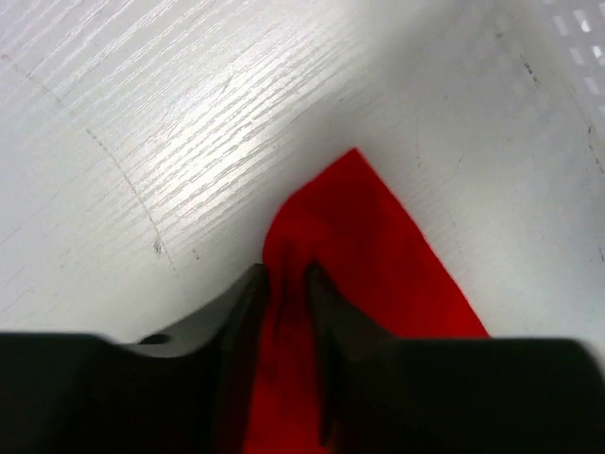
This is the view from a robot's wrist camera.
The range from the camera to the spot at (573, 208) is 14.6 centimeters.
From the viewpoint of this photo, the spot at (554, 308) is 15.7 centimeters away.
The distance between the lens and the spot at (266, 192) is 14.3 centimeters.
